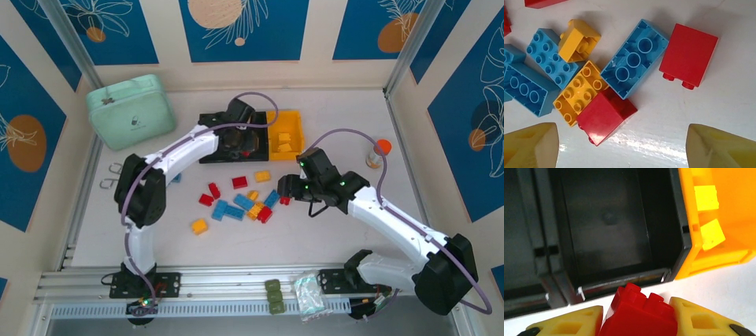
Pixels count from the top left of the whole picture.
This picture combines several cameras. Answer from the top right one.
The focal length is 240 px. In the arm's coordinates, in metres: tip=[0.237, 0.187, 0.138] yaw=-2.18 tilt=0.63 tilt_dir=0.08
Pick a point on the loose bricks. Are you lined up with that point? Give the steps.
Loose bricks: at (635, 57)
Where the gripper would land, going straight down: (684, 89)
Error right in the picture ~ -0.037 m
Error up in the picture ~ 0.027 m
Picture right, in the arm's axes = (cos(yaw), sin(yaw)) = (cos(-2.18), sin(-2.18)) = (-0.572, -0.820)
Picture up, in the arm's axes = (-sin(yaw), cos(yaw)) = (0.820, -0.572)
Move = error right * picture right + error up * picture up = -0.037 * (-0.572, -0.820) + 0.027 * (0.820, -0.572) = (0.043, 0.015) m
New position = tip + move = (0.237, 0.187) + (0.043, 0.015) = (0.280, 0.202) m
Distance to move = sqrt(0.043**2 + 0.015**2) = 0.046 m
Lined up (within 0.02 m)? 0.046 >= 0.02, so no
